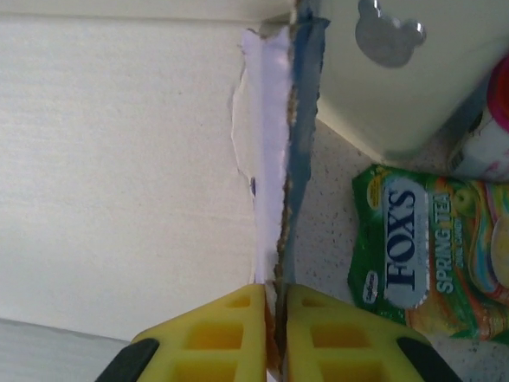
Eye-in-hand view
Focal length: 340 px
(1) What lateral offset separates the white container at pixel (458, 17) from the gripper's fingertips?
a. 95 mm to the right b. 95 mm to the left
Solution: a
(2) tcp to the white container at pixel (458, 17) along the approach axis, how far
a. 62 mm b. 125 mm
Solution: b
(3) Measure how far the white container at pixel (458, 17) sits above or below the gripper's centerline in the wrist view.
a. 70 mm down b. 70 mm up
Solution: b
